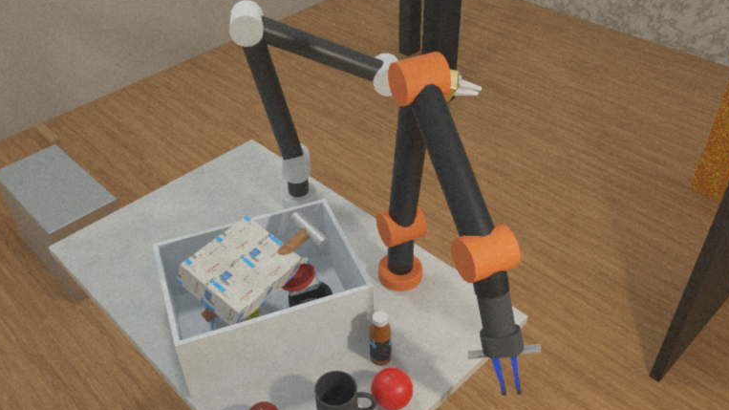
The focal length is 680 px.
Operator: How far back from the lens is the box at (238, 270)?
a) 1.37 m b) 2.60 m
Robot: a
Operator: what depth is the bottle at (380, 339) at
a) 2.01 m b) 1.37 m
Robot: b
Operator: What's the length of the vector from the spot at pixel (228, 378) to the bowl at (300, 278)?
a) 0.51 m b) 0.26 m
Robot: b
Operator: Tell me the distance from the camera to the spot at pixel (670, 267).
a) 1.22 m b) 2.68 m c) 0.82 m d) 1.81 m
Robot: b
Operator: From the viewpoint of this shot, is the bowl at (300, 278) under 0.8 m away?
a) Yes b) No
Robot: b
